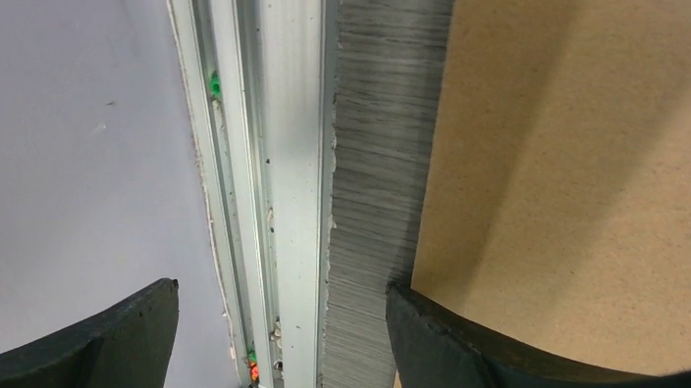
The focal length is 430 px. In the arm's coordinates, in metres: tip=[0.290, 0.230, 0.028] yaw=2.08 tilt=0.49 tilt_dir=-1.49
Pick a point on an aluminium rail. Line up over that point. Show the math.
Aluminium rail: at (288, 195)
Going straight down, the gripper lands at: (320, 235)
Offset right in the picture ~ -0.015 m
Offset up in the picture ~ 0.015 m
Picture right, in the arm's axes = (cos(yaw), sin(yaw)) = (cos(2.08), sin(2.08)) = (-0.487, 0.873)
Picture up, in the arm's axes = (-sin(yaw), cos(yaw)) = (-0.873, -0.487)
Move = offset right * picture right + offset up * picture up = -0.015 * (-0.487, 0.873) + 0.015 * (-0.873, -0.487) = (-0.006, -0.020) m
New position = tip + move = (0.290, 0.230) + (-0.006, -0.020) = (0.284, 0.210) m
Length of the move = sqrt((-0.006)**2 + (-0.020)**2) = 0.021 m
Lined up already (within 0.02 m)? 0.021 >= 0.02, so no
